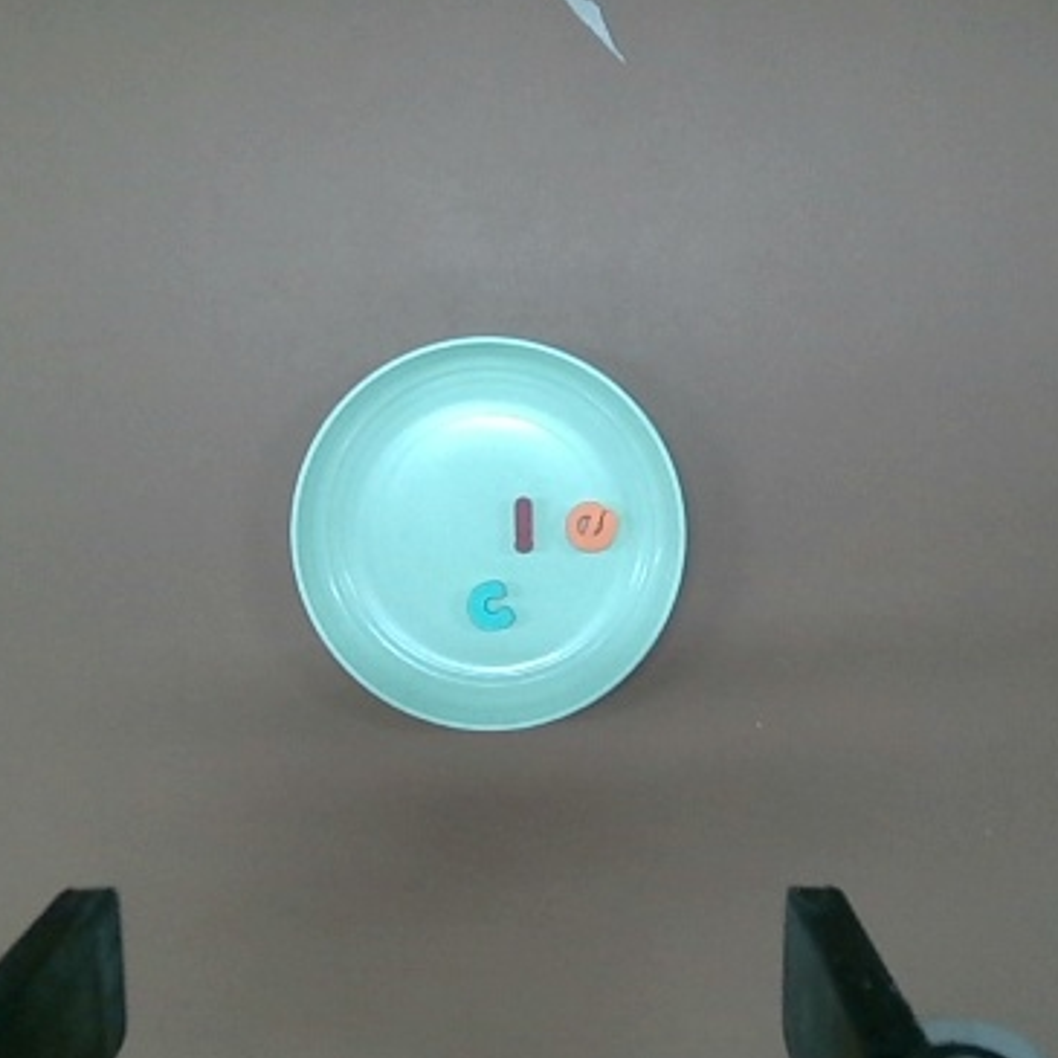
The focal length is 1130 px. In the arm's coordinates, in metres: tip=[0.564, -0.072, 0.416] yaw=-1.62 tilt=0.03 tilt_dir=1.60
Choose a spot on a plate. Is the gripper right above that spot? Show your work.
Plate: pixel (491, 517)
Where the gripper would land: (534, 536)
Gap right in the image ~ -0.023 m
Gap up in the image ~ 0.010 m
Image right, in the arm's axes = (cos(yaw), sin(yaw)) = (cos(-1.62), sin(-1.62)) = (-0.049, -0.999)
Image up, in the arm's axes = (-sin(yaw), cos(yaw)) = (0.999, -0.049)
Move = gap right * image right + gap up * image up = -0.023 * (-0.049, -0.999) + 0.010 * (0.999, -0.049) = (0.011, 0.022) m
New position = tip + move = (0.564, -0.072) + (0.011, 0.022) = (0.575, -0.050) m
Distance to move = sqrt(0.011**2 + 0.022**2) = 0.025 m
Lined up (within 0.02 m)? 0.025 >= 0.02, so no
